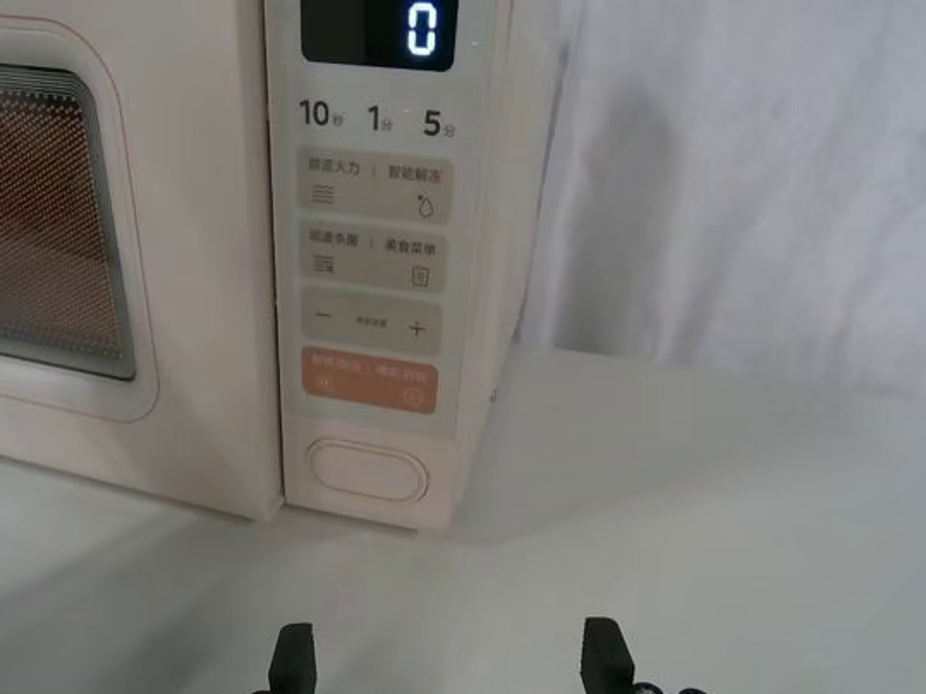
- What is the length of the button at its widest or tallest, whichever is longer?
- It measures roughly 5.5 cm.
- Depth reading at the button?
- The camera is 30.6 cm from the button.
